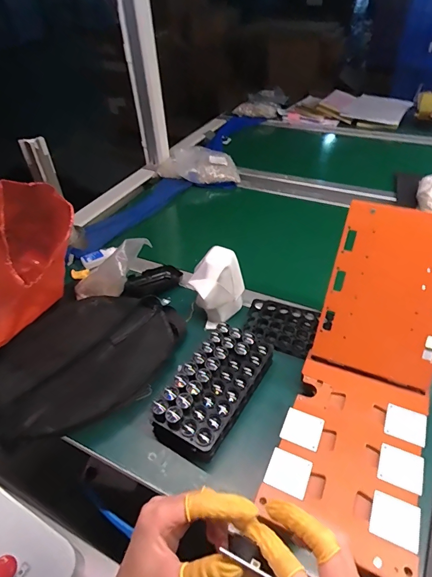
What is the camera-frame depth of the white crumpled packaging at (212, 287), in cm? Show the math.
Edges: (204, 255), (233, 316)
Real span across the view ≈ 11.8 cm
Span in pixels = √((233 - 204)² + (316 - 255)²) = 68 px
Focal length ≈ 370 px
Depth = focal length × real span / span in pixels = 370 × 11.8 / 68 = 64.2 cm
